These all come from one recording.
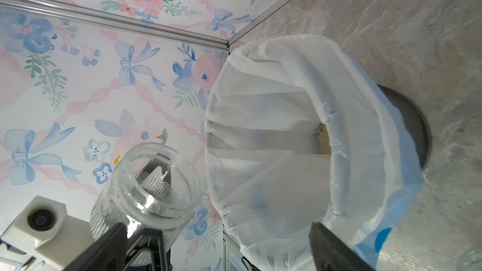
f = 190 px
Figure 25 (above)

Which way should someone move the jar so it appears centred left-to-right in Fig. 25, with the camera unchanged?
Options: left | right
right
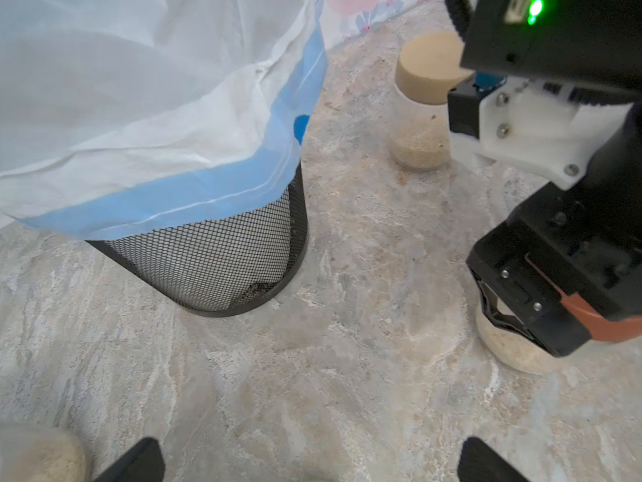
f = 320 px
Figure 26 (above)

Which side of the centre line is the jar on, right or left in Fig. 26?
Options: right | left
right
